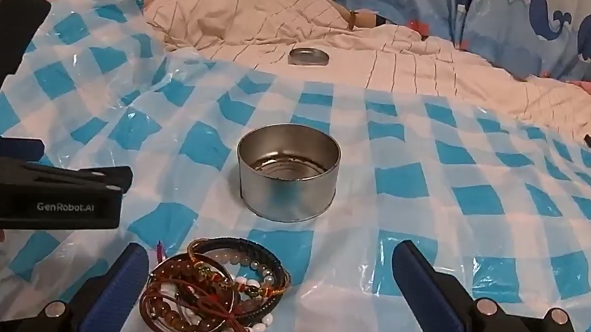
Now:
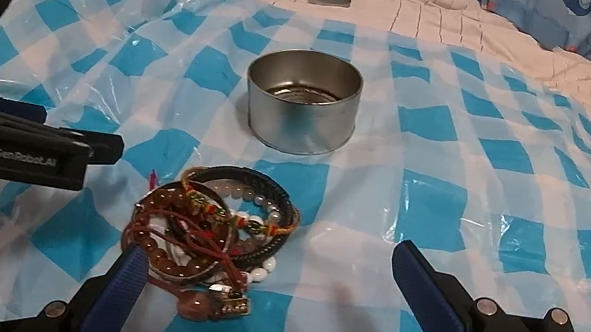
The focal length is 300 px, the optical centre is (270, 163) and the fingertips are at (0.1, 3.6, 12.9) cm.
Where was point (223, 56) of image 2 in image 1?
[213, 131]
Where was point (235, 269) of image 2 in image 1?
[240, 325]
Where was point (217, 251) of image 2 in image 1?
[224, 312]
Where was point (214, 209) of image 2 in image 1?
[219, 278]
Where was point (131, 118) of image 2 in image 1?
[133, 190]
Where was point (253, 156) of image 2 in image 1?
[246, 226]
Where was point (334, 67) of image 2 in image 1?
[314, 138]
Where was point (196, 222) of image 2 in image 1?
[203, 288]
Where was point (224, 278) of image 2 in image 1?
out of view
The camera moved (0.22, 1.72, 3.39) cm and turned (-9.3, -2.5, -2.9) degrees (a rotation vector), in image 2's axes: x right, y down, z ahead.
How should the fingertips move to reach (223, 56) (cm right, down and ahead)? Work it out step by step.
Match in image 1: (213, 131)
Lens distortion: too large to triangulate
Depth by eye ≈ 30.2 cm
Right of the camera ≈ -5.0 cm
Down from the camera ≈ -11.4 cm
From the fingertips = (right, down, depth) - fingertips = (-5.0, -11.4, 30.2) - (0.1, 3.6, 12.9) = (-5.1, -15.0, 17.3) cm
Between the fingers? no
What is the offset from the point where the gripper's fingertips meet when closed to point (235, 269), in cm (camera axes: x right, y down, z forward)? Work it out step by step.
Match in image 1: (240, 325)
Lens distortion: too large to triangulate
Depth by eye ≈ 13.8 cm
Right of the camera ≈ -1.7 cm
Down from the camera ≈ 5.2 cm
From the fingertips = (right, down, depth) - fingertips = (-1.7, 5.2, 13.8) - (0.1, 3.6, 12.9) = (-1.8, 1.6, 0.9) cm
Between the fingers? maybe
